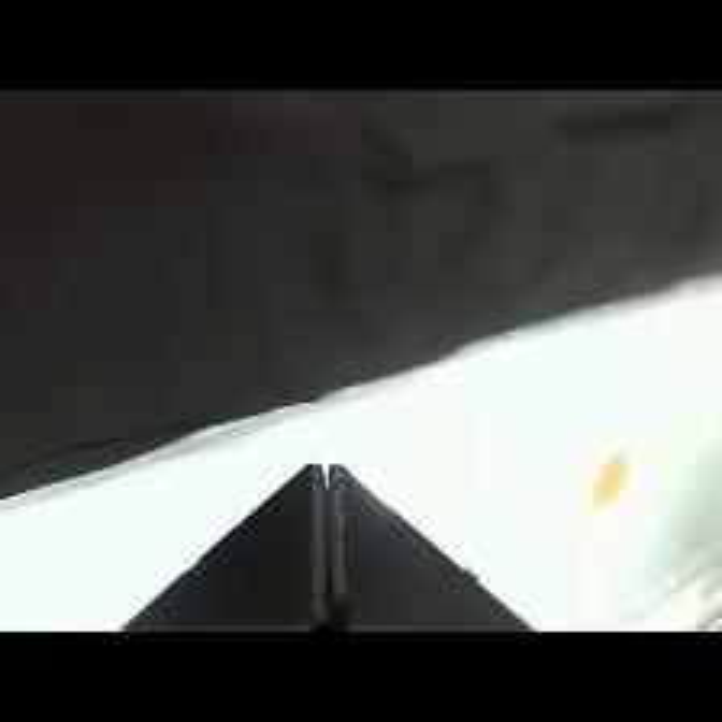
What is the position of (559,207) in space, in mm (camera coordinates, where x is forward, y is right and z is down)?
(357, 103, -76)

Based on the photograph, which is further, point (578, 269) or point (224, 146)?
point (578, 269)

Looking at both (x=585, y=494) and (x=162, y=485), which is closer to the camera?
(x=162, y=485)

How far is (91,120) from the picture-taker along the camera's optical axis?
8.65 inches

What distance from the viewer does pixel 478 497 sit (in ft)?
1.258

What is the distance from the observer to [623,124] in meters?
0.368

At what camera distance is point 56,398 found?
0.779ft

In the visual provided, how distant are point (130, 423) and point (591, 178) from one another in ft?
0.797

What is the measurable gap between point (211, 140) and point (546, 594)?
0.329 m

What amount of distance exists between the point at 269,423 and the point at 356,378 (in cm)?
4.3

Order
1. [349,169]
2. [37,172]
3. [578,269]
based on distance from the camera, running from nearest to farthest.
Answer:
1. [37,172]
2. [349,169]
3. [578,269]

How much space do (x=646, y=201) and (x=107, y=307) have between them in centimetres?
28.7

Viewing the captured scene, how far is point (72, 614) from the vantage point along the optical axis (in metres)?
0.262

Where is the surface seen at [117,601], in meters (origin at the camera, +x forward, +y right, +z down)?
(0.272, -0.077, 0.080)

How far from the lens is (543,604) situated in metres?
0.448

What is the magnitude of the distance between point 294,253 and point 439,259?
0.073 meters

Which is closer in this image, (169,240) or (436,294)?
(169,240)

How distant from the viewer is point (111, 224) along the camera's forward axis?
9.13 inches

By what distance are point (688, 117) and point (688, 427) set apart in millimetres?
200

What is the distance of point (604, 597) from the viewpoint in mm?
493

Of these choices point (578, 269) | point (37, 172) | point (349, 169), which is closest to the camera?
point (37, 172)

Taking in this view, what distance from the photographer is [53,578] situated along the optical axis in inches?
10.02

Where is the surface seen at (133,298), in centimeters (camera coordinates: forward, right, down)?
(24.3, -6.4, -2.4)
